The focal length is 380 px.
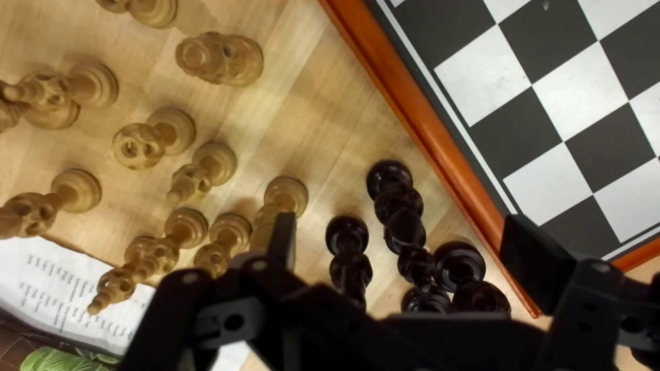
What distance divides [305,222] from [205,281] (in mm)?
160

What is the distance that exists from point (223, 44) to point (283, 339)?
5.58 inches

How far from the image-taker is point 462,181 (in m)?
0.235

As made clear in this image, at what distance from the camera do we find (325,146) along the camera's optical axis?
24.7 cm

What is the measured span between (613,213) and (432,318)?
8.02 inches

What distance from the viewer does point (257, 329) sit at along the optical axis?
115 millimetres

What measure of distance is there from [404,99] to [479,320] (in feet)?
0.503

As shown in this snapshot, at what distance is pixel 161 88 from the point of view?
0.788ft

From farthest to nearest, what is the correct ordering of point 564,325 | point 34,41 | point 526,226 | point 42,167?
point 42,167 → point 34,41 → point 526,226 → point 564,325

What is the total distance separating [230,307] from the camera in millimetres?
109

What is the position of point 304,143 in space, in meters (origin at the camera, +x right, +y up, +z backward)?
(-0.017, 0.028, -0.247)

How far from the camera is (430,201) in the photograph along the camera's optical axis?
0.837 feet

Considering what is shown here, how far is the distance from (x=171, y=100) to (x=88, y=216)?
4.20 inches

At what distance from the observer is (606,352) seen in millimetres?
75

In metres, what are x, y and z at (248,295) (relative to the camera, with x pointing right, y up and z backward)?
(-0.023, -0.031, -0.107)

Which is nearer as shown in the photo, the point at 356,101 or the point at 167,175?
the point at 356,101

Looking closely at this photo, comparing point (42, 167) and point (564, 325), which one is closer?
point (564, 325)

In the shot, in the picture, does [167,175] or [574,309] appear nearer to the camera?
[574,309]

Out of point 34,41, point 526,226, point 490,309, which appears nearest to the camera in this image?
point 526,226

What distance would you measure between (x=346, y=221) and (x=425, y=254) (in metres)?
0.060

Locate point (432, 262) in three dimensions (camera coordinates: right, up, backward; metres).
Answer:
(0.059, -0.044, -0.217)

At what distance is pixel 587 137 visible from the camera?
22.1cm

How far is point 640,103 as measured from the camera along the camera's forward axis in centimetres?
21.4
